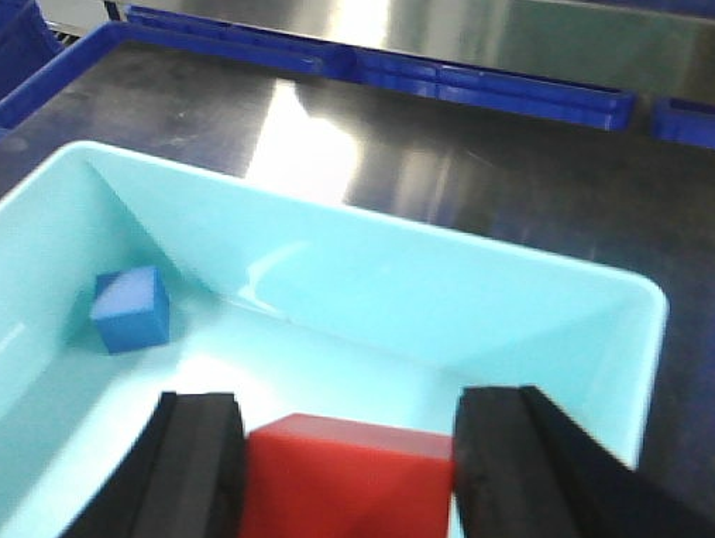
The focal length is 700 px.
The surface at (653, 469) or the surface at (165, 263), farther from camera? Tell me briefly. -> The surface at (165, 263), by depth.
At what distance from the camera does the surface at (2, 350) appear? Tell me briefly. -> It's roughly 377mm from the lens.
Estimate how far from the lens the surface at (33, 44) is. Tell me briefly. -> That's 1499mm.
